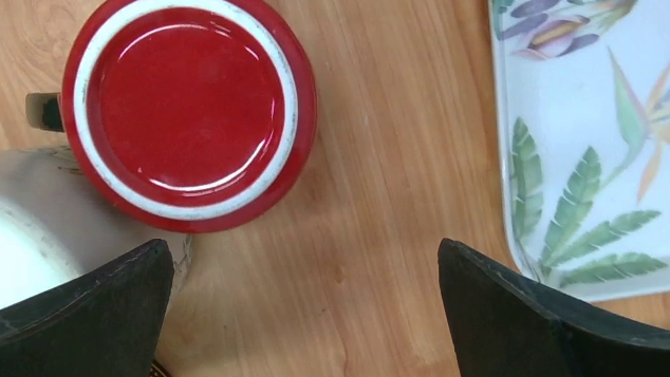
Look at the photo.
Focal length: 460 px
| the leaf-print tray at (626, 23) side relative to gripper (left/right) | right |
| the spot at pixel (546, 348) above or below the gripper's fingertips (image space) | below |
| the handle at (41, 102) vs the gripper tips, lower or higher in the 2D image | higher |
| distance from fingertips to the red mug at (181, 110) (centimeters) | 5.7 |
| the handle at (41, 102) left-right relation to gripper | left |
